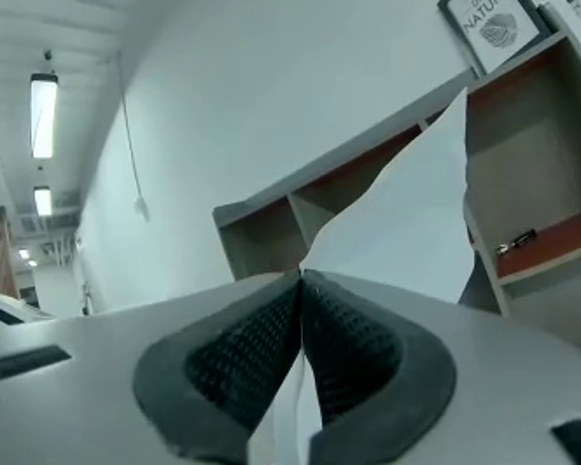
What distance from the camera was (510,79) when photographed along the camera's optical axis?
0.282 m

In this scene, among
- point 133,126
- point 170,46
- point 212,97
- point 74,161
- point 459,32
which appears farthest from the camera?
point 74,161

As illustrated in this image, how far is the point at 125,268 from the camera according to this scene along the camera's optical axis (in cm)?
218.0

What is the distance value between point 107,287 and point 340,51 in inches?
144.67

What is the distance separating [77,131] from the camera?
226.9cm

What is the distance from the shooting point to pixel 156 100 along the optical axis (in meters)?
1.185

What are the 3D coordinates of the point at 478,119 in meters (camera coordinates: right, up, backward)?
(0.347, 0.184, -0.382)

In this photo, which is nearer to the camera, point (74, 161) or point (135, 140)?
point (135, 140)

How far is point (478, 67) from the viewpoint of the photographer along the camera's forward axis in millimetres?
334

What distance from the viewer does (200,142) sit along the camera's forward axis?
0.980 meters

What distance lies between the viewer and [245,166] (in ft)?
2.719

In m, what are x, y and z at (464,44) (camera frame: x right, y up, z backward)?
(0.324, 0.321, -0.336)

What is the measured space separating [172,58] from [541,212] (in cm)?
145.2

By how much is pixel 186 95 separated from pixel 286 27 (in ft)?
1.971

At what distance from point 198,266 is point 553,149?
1.273m

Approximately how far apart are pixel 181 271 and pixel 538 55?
1.518 m

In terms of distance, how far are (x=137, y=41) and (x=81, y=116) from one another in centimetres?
133.2

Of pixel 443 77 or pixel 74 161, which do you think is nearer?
pixel 443 77

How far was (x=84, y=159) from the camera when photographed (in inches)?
111.16

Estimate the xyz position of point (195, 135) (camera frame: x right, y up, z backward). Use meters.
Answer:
(-0.398, 0.377, -0.995)

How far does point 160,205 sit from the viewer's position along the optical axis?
1368 mm

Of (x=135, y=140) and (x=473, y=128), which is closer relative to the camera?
(x=473, y=128)

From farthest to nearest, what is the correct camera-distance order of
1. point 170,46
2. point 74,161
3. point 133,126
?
point 74,161 → point 133,126 → point 170,46
